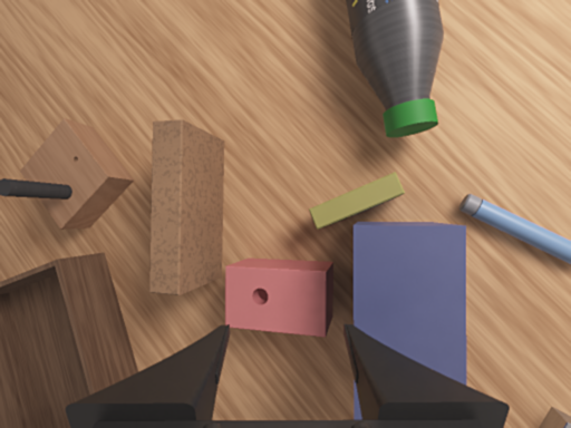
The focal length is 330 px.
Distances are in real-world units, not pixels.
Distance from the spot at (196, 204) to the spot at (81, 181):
4 inches
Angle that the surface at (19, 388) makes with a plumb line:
0°
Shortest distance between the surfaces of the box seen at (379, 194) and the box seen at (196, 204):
3 inches
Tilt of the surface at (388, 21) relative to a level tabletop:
14°
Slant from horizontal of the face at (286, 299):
0°
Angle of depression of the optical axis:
76°
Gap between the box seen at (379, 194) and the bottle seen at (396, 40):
1 inch
